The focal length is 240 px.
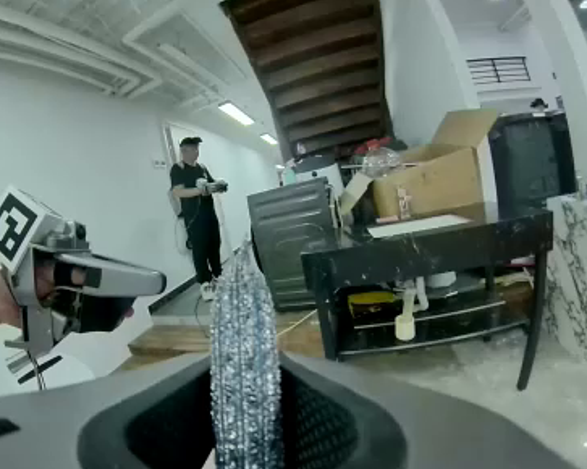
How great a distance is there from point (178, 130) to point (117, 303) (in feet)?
10.736

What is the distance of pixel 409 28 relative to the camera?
1588mm

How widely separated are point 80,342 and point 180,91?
10.045ft

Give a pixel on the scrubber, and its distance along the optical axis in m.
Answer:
(246, 363), 0.079 m

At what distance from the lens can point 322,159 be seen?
2209 millimetres

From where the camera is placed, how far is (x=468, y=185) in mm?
1202

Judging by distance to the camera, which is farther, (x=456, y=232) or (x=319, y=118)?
(x=319, y=118)

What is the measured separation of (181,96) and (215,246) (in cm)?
215.2

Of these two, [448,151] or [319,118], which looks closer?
[448,151]

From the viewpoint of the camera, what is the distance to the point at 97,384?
5.6 centimetres

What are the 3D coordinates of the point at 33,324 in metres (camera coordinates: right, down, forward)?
(-0.247, 0.089, 0.148)

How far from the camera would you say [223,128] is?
13.390 feet

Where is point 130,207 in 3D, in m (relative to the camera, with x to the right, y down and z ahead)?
(-1.528, -0.259, 1.983)

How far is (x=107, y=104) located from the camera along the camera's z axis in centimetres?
179.0

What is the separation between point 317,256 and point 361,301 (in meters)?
0.581

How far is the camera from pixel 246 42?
1.865 m

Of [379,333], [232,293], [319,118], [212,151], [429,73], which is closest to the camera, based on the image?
[232,293]

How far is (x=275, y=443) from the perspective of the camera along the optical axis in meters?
0.070
